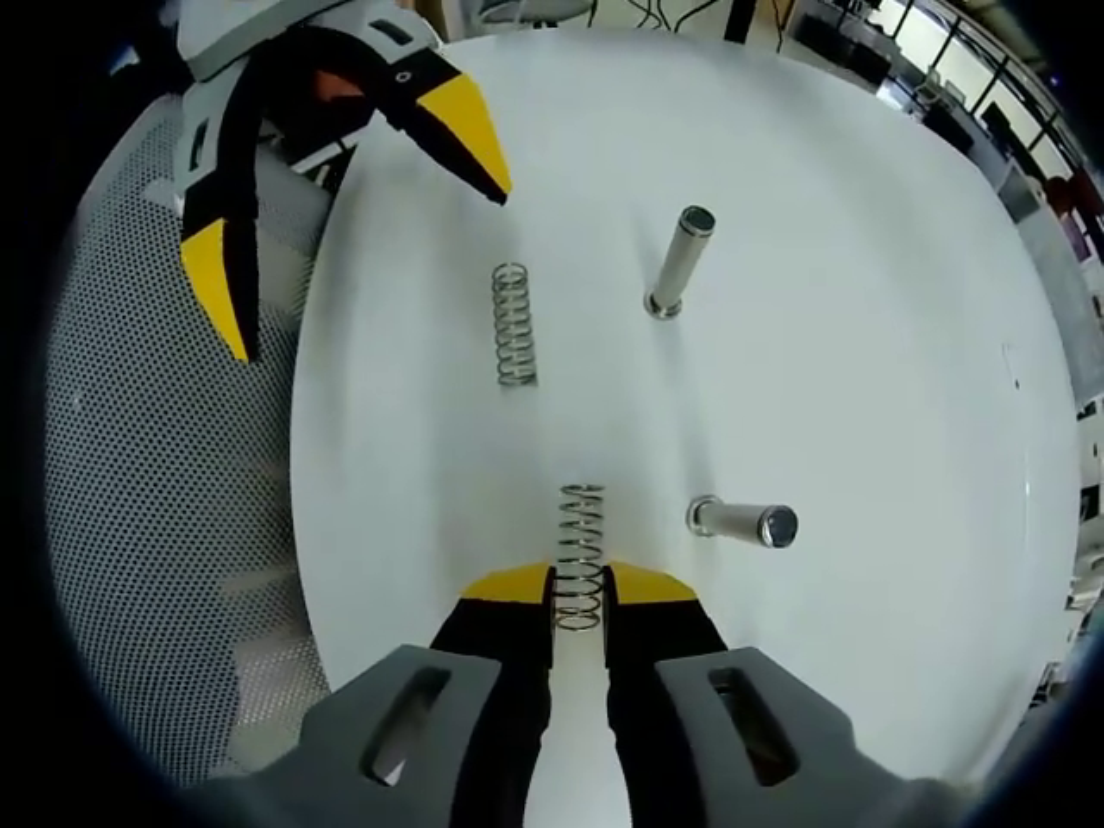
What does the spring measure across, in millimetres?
approximately 18 millimetres
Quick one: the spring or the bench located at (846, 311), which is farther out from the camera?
the bench
